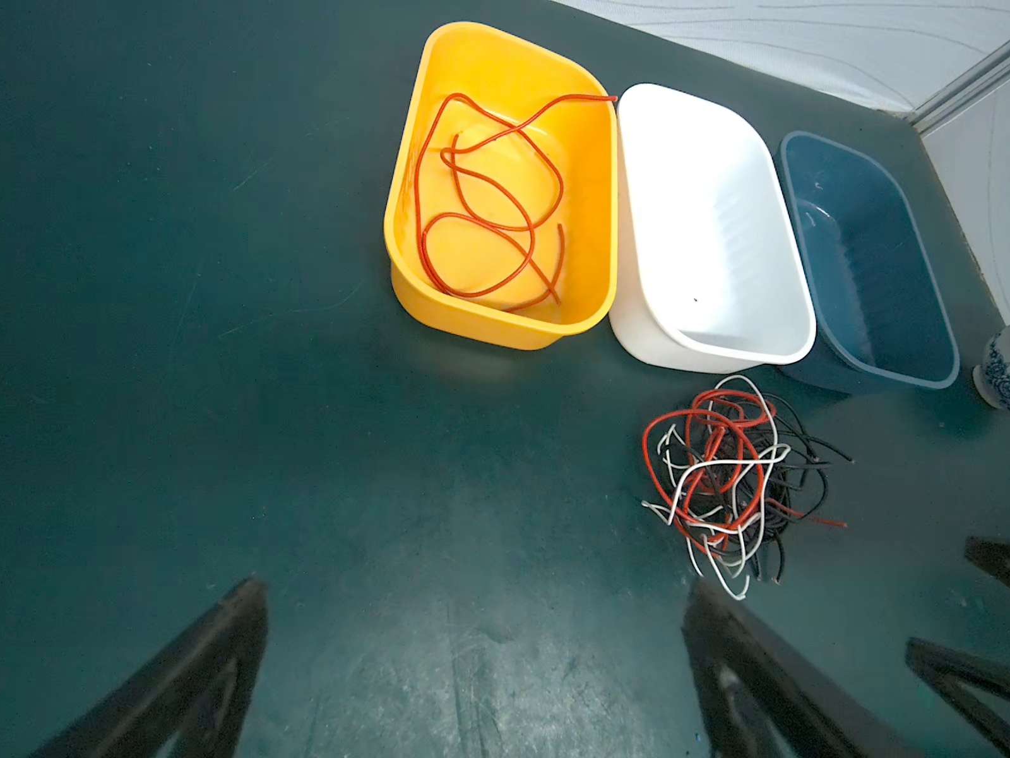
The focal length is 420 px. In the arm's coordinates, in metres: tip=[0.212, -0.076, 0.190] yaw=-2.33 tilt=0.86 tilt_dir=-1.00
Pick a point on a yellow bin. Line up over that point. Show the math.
Yellow bin: pixel (478, 61)
Where the gripper would land: (388, 563)
Gap right in the image ≈ 0.049 m
Gap up in the image ≈ 0.367 m
Image right, in the arm's axes = (cos(yaw), sin(yaw)) = (cos(-2.33), sin(-2.33)) = (-0.688, -0.725)
Image up, in the arm's axes = (-sin(yaw), cos(yaw)) = (0.725, -0.688)
Move = gap right × image right + gap up × image up = 0.049 × (-0.688, -0.725) + 0.367 × (0.725, -0.688) = (0.232, -0.288) m
Target = tip + move = (0.212, -0.076) + (0.232, -0.288) = (0.444, -0.364) m
Length of the move = √(0.232² + (-0.288)²) = 0.370 m
Lined up before the move (within 0.02 m)? 0.370 ≥ 0.02, so no
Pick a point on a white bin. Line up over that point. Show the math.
White bin: pixel (714, 306)
Where the gripper would land: (388, 563)
Gap right in the image ≈ 0.295 m
Gap up in the image ≈ 0.204 m
Image right, in the arm's axes = (cos(yaw), sin(yaw)) = (cos(-2.33), sin(-2.33)) = (-0.688, -0.725)
Image up, in the arm's axes = (-sin(yaw), cos(yaw)) = (0.725, -0.688)
Move = gap right × image right + gap up × image up = 0.295 × (-0.688, -0.725) + 0.204 × (0.725, -0.688) = (-0.055, -0.354) m
Target = tip + move = (0.212, -0.076) + (-0.055, -0.354) = (0.157, -0.430) m
Length of the move = √((-0.055)² + (-0.354)²) = 0.358 m
Lined up before the move (within 0.02 m)? 0.358 ≥ 0.02, so no
